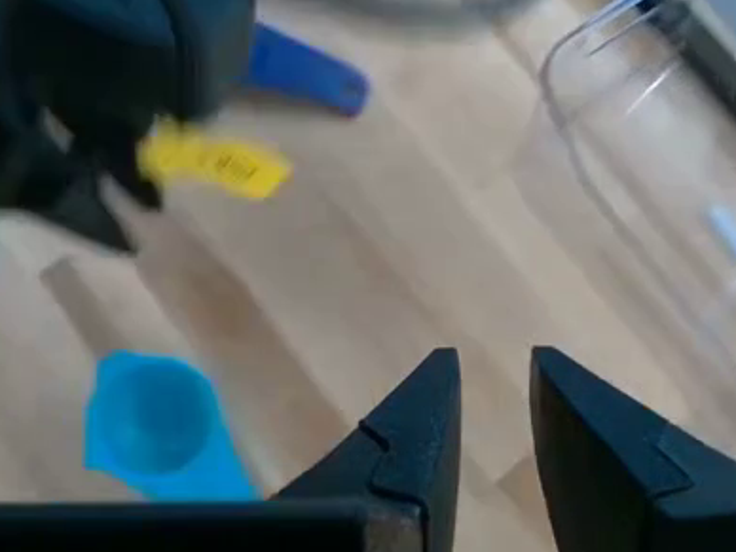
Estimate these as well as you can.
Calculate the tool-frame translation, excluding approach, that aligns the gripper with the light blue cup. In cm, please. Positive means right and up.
-15.7, -14.3
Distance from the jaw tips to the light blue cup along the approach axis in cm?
17.2
